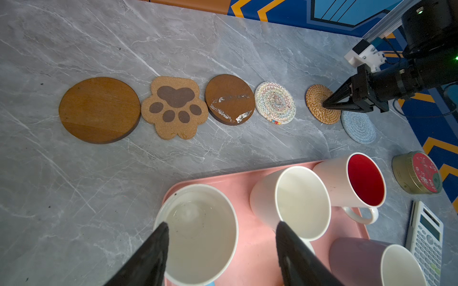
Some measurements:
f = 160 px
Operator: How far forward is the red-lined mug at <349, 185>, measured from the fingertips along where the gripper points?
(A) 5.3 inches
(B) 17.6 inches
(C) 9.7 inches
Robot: (A)
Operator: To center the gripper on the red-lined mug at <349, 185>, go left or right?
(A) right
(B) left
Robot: (A)
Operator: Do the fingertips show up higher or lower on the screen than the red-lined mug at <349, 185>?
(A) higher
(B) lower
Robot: (B)
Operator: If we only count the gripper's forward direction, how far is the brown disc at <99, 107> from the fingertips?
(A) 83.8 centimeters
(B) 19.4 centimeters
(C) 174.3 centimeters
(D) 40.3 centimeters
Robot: (B)
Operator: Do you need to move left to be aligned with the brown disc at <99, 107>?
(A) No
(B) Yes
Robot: (B)
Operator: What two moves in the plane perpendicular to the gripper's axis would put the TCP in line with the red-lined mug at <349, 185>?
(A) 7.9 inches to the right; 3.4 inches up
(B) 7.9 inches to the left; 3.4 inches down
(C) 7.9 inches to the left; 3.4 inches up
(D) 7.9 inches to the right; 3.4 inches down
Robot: (D)
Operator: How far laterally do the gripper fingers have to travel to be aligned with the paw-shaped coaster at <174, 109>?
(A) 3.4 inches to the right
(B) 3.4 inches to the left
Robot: (B)
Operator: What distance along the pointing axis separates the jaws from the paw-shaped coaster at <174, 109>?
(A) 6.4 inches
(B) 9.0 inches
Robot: (B)
